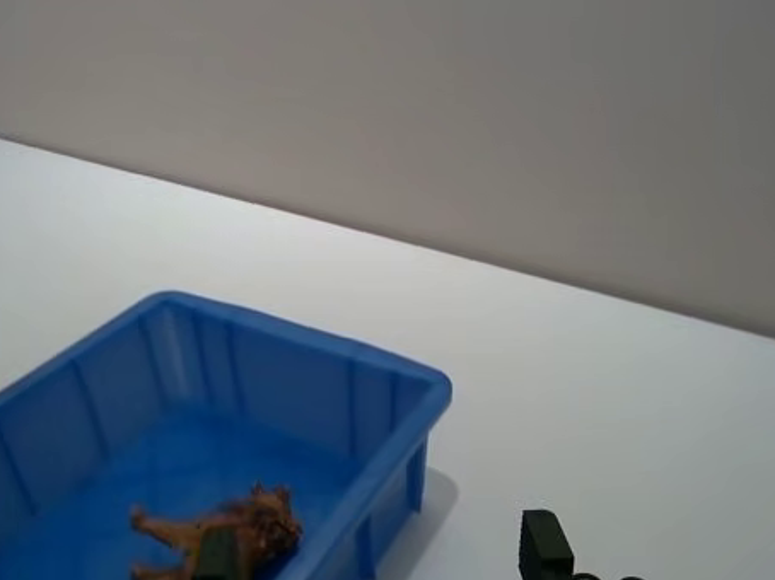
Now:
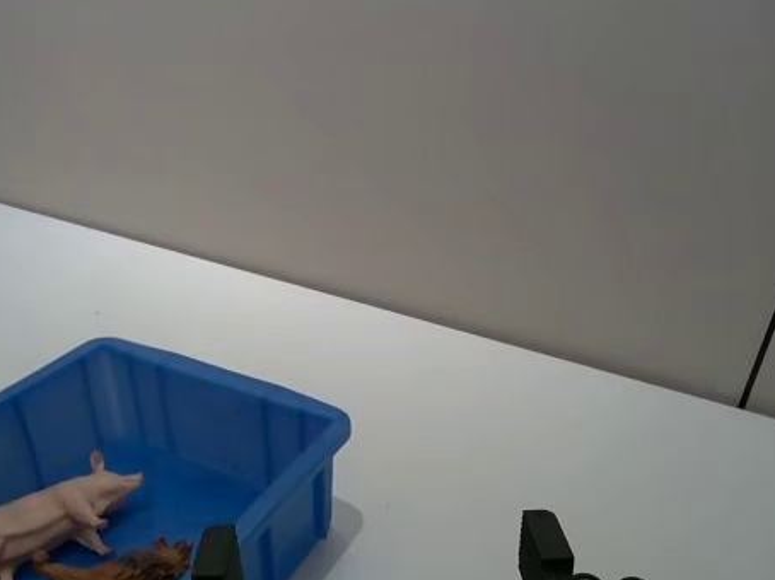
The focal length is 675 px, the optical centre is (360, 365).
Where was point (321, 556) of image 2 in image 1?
[416, 533]
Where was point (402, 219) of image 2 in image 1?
[479, 155]
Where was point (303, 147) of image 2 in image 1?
[368, 76]
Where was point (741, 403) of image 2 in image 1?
out of view
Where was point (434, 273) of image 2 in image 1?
[514, 216]
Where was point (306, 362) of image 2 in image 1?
[377, 315]
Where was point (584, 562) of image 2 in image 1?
[711, 540]
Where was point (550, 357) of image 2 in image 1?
[645, 307]
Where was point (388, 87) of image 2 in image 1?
[469, 3]
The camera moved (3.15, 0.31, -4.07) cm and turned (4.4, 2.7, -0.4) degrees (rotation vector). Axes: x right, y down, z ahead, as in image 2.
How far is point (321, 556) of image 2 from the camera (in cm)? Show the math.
Match in image 1: (416, 533)
Lens distortion: small
With the camera's turn undone = (416, 533) rotated by (-4.4, -2.7, 0.4) degrees = (384, 589)
Parallax in x = 384 − 321 = 63 px
Pixels from centre = 384 − 360 = 24 px
Depth = (focal length × move right − pixels from centre × move ahead) / parallax = (675 × 3.15 − 24 × (-4.07)) / 63 = (2126.25 − (-97.68)) / 63 = 2223.93 / 63 = 35.3 cm
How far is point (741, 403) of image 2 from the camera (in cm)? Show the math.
Match in image 1: out of view, so can't triangulate
Estimated depth ≈ 48.4 cm
